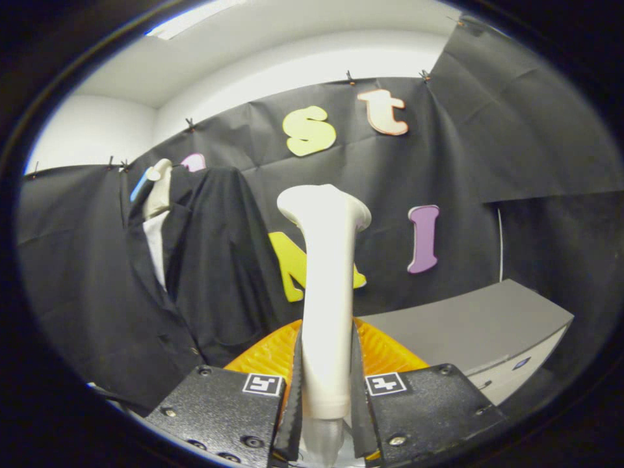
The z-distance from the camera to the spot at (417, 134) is 616 mm.
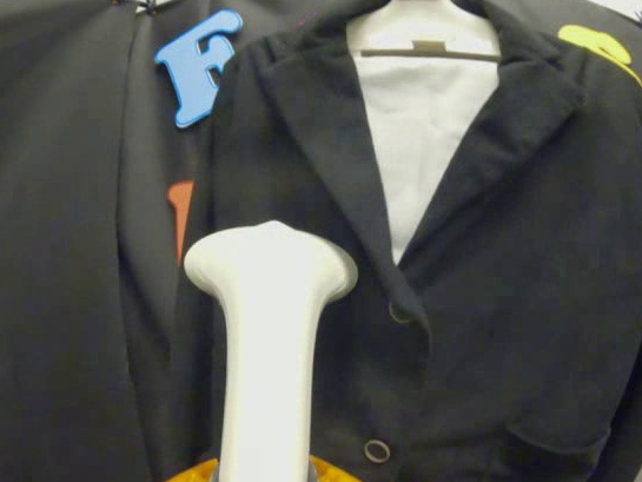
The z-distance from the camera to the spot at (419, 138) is 258 mm.
